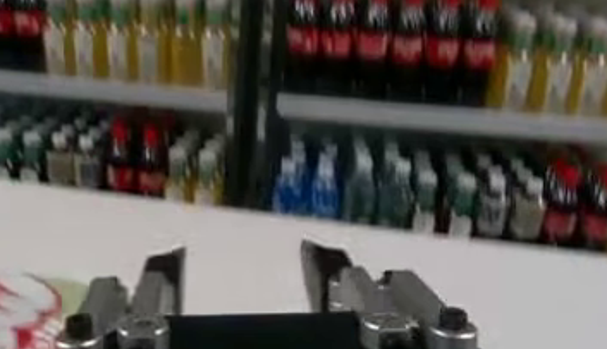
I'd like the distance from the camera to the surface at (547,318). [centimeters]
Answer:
42.2 cm
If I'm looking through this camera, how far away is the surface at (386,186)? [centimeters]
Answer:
126.9 cm
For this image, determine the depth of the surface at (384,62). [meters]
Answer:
1.214 m
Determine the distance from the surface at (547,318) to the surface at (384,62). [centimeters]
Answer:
85.9 cm
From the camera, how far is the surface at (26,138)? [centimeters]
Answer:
129.3 cm
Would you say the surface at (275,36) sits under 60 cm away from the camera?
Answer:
No
